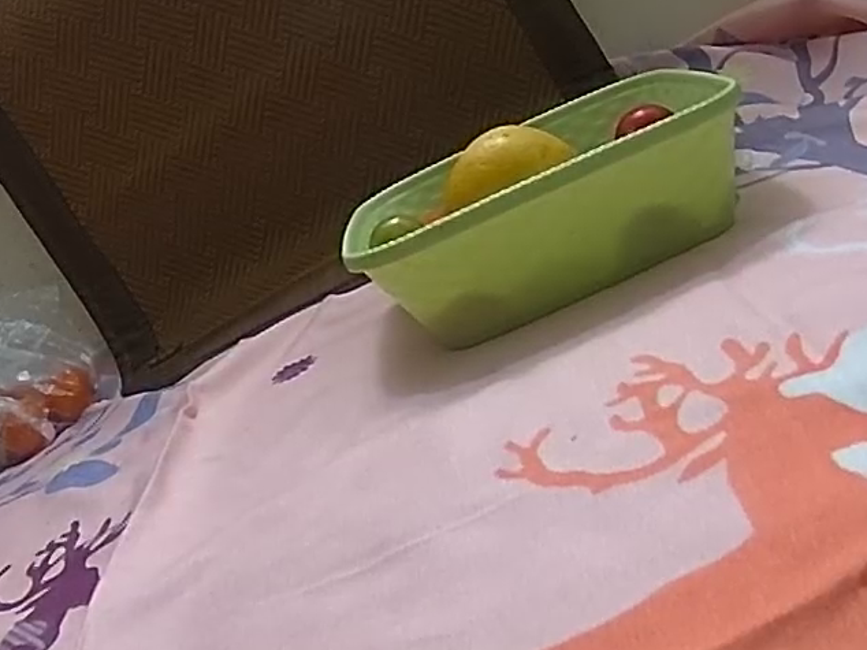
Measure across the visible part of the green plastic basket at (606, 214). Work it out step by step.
True size ≈ 15.1 cm
Edges: (384, 288), (733, 127)
Size in pixels = √((733 - 384)² + (288 - 127)²) = 384 px
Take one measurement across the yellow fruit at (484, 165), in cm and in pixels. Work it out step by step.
True size ≈ 4.9 cm
Edges: (444, 184), (551, 134)
Size in pixels = √((551 - 444)² + (184 - 134)²) = 118 px
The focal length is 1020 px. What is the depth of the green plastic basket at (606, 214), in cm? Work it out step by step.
Depth = focal length × true size / size in pixels = 1020 × 15.1 / 384 = 40.1 cm
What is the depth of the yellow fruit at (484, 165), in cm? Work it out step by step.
Depth = focal length × true size / size in pixels = 1020 × 4.9 / 118 = 42.4 cm
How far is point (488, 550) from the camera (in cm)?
28.0
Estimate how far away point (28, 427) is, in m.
0.660
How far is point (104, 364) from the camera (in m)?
0.719
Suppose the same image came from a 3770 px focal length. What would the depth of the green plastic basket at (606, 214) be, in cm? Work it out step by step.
Depth = focal length × true size / size in pixels = 3770 × 15.1 / 384 = 148.2 cm
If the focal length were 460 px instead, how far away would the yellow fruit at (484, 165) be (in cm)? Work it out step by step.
Depth = focal length × true size / size in pixels = 460 × 4.9 / 118 = 19.1 cm
